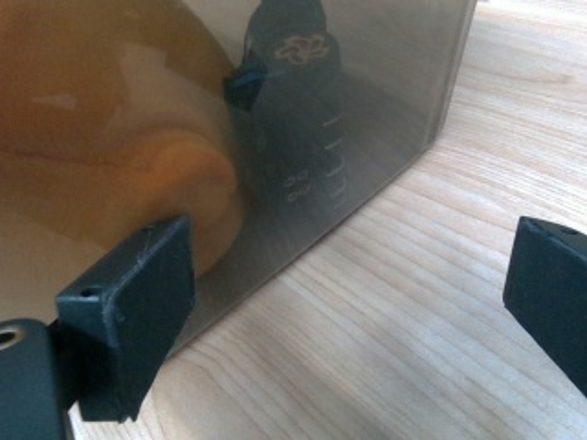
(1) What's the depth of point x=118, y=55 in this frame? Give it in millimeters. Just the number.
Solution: 84
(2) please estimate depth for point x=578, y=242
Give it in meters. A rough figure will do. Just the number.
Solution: 0.08
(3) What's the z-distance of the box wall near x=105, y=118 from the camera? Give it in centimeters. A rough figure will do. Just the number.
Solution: 8
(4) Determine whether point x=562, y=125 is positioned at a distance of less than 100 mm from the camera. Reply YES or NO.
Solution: NO
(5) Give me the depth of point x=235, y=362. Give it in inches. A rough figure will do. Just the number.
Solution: 5
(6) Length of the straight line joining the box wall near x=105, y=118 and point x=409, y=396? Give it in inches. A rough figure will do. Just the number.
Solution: 4
